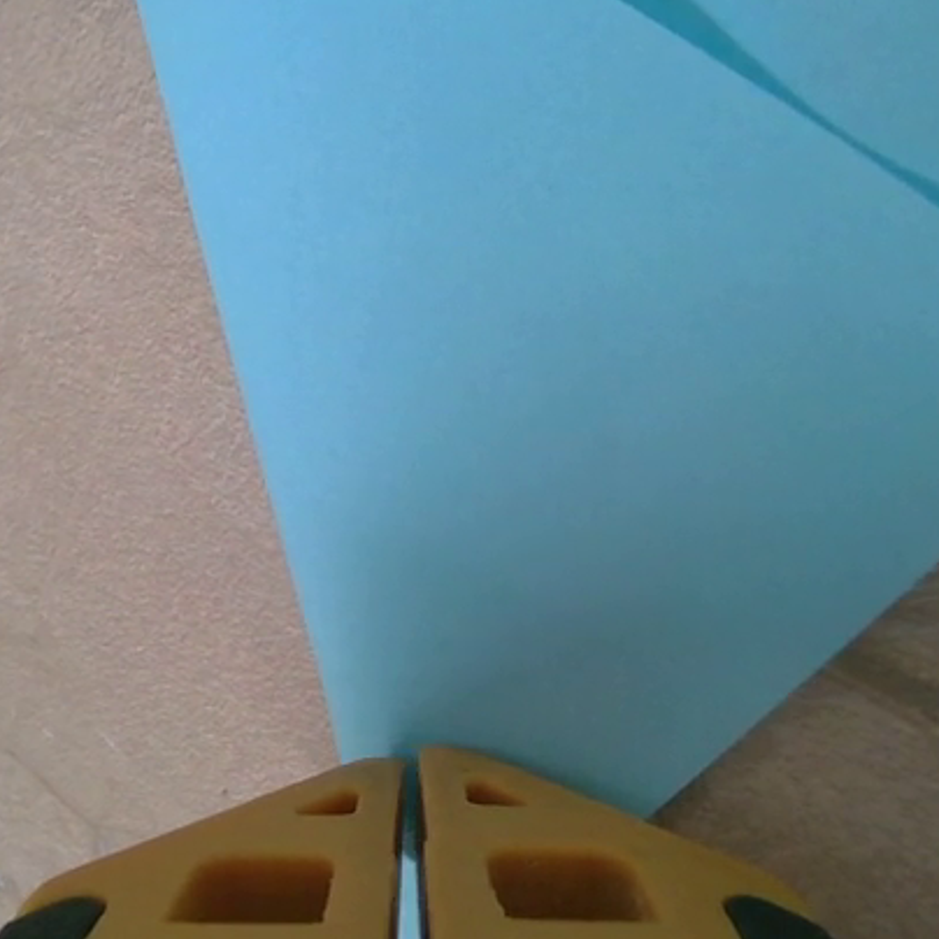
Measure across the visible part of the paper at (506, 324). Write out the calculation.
Physical span ≈ 6.3 cm
Edges: (304, 613), (698, 51)
Apparent span = √((698 − 304)² + (613 − 51)²) = 686 px
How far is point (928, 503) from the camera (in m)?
0.063
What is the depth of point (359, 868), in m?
0.068
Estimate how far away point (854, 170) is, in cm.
6.1
